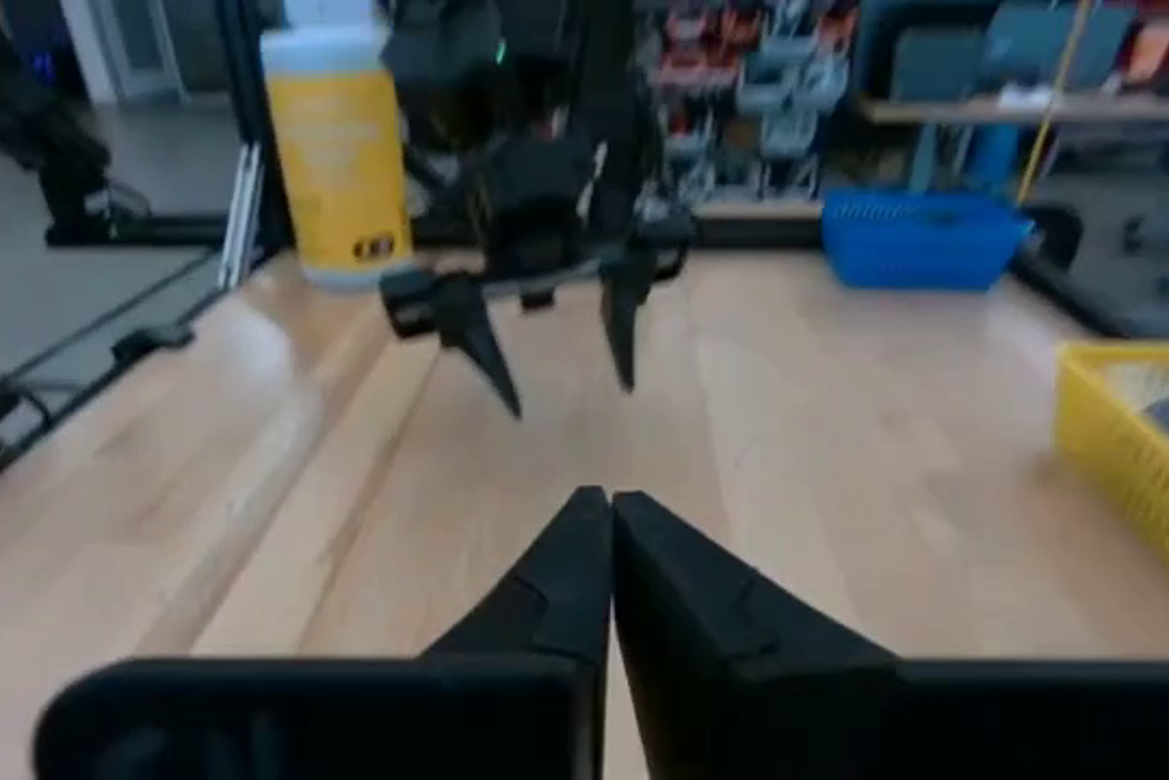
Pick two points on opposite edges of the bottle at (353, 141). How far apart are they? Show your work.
Real size ~ 10.4 cm
Edge pixels: (279, 154), (399, 134)
Size in the image = sqrt((399 - 279)**2 + (154 - 134)**2) = 122 px
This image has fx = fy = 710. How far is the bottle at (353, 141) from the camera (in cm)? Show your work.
Depth = focal length * real size / size in the image = 710 * 10.4 / 122 = 60.5 cm
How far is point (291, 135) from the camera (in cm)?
59.7
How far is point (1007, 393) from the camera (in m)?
0.46
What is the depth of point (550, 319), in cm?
58.3
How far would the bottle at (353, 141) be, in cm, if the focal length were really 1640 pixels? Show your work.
Depth = focal length * real size / size in the image = 1640 * 10.4 / 122 = 139.8 cm
